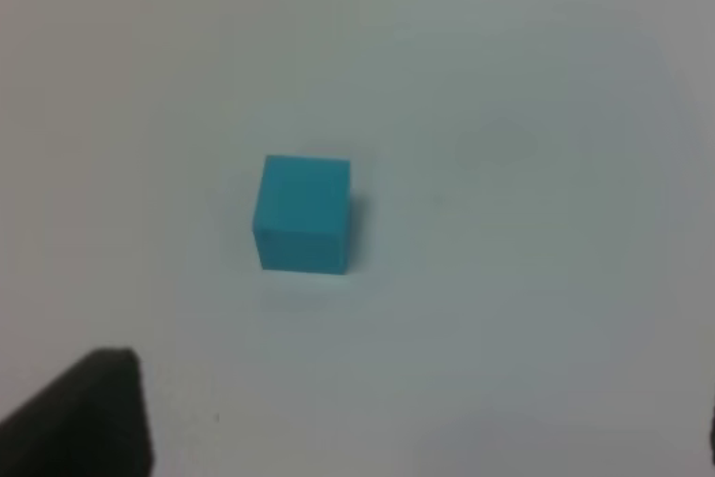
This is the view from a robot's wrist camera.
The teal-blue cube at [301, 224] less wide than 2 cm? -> No.
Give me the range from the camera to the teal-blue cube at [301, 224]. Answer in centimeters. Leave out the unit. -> 37.1
